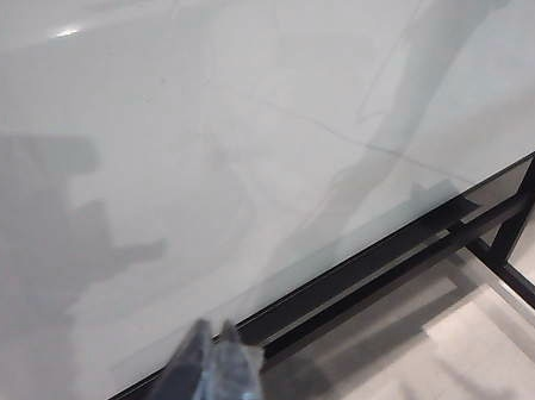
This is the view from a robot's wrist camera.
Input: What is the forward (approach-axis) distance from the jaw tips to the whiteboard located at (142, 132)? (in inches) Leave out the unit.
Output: 9.7
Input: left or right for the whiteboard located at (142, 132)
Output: left
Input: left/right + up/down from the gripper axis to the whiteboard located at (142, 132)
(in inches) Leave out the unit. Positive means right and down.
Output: -3.0, 3.9
